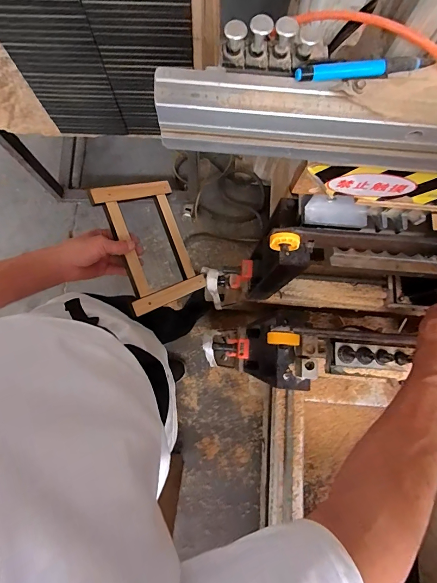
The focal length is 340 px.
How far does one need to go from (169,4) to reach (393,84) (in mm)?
462

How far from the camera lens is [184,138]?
341mm

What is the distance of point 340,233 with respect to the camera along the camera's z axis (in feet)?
1.790

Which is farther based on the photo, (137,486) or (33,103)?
(33,103)

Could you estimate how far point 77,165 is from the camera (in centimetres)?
164.3

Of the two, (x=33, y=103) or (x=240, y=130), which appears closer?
(x=240, y=130)

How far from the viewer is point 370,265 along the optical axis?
27.46 inches

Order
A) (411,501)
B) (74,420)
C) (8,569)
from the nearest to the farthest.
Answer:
(8,569)
(74,420)
(411,501)

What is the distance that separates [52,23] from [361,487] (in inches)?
33.32

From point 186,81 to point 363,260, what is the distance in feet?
1.728

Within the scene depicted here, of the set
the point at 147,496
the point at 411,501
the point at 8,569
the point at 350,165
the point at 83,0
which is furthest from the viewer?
the point at 83,0

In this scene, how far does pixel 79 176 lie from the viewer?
1702mm

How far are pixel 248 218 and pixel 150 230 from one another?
19.26 inches

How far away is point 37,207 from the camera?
5.283ft

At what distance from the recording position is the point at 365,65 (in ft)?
0.928

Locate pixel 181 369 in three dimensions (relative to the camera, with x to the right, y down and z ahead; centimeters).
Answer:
(-16.2, 32.7, 149.1)

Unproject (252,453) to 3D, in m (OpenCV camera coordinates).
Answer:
(0.138, 0.666, 1.479)

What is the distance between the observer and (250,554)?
275 mm

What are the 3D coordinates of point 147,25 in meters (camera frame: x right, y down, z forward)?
(-0.133, -0.495, 0.578)

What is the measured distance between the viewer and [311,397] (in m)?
1.455

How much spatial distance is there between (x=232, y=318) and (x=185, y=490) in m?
0.713

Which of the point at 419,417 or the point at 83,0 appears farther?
the point at 83,0

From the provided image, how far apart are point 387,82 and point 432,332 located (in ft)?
1.019
